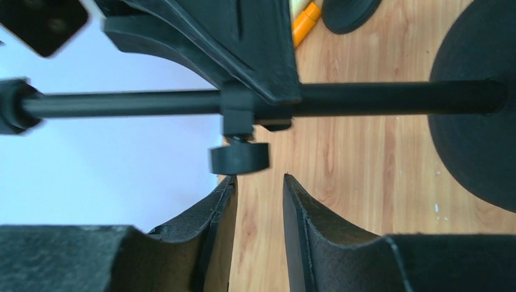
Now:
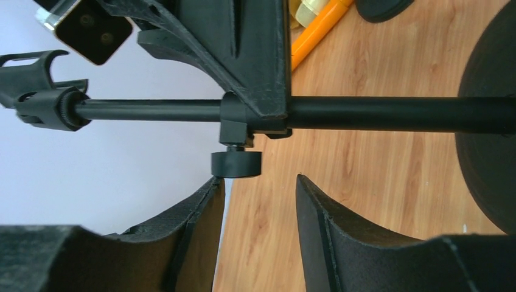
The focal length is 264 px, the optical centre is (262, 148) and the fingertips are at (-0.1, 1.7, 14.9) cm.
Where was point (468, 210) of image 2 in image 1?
[438, 192]
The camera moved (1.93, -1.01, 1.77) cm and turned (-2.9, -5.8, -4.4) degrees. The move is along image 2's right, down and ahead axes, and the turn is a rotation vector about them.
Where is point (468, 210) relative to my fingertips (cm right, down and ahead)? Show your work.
Match in image 1: (438, 192)
Lens distortion: small, but the parallax is too slight for a reliable depth
Estimated depth ≈ 24.7 cm
Right of the camera ≈ 19.6 cm
Down from the camera ≈ 5.9 cm
From the fingertips = (right, down, depth) - fingertips = (19.6, 5.9, 24.7) - (-0.1, 1.7, 14.9) = (19.7, 4.2, 9.8) cm
Between the fingers? no
